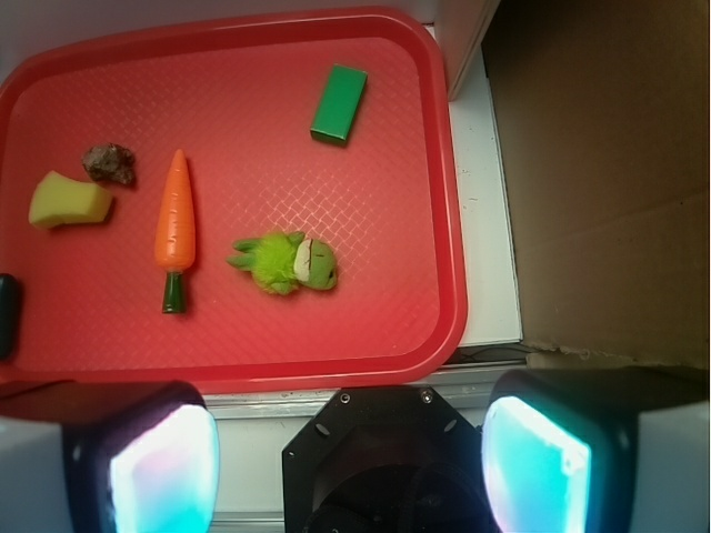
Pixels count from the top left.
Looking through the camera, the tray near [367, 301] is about 0.269 m away.
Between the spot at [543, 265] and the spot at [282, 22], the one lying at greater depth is the spot at [282, 22].
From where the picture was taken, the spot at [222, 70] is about 0.286 m away.
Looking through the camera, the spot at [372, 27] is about 0.277 m away.
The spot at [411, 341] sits 0.266 m from the camera.
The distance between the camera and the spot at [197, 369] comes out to 0.268 m.
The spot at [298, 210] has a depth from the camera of 0.275 m.
